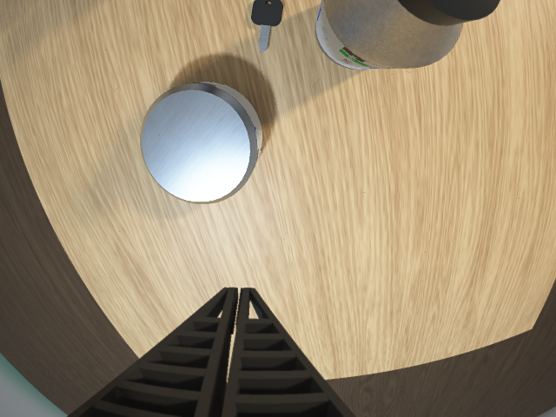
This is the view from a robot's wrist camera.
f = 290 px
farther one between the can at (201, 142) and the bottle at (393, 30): The can.
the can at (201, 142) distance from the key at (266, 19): 9.5 cm.
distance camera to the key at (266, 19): 16.5 cm.
